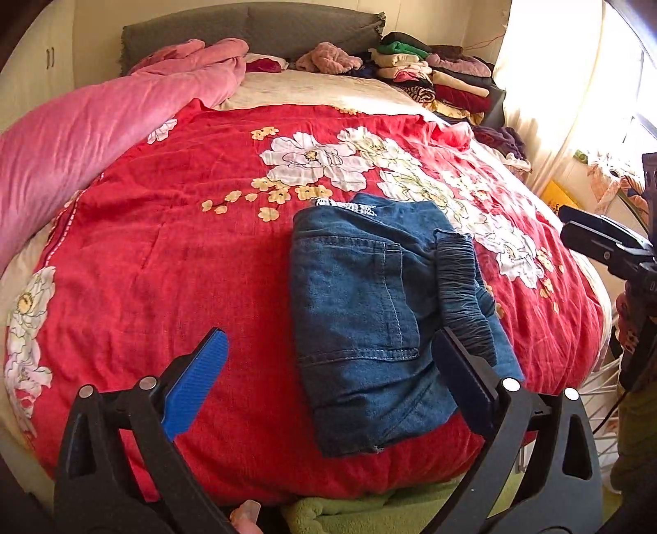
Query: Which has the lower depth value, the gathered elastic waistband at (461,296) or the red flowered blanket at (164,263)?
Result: Closer: the gathered elastic waistband
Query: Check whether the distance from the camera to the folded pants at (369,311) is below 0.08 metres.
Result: no
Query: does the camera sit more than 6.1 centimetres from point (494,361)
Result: yes
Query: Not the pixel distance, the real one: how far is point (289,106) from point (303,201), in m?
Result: Somewhere around 0.361 metres.
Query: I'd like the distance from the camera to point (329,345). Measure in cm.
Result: It's 14.8 centimetres away.
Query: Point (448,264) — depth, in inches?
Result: Around 7.1 inches.
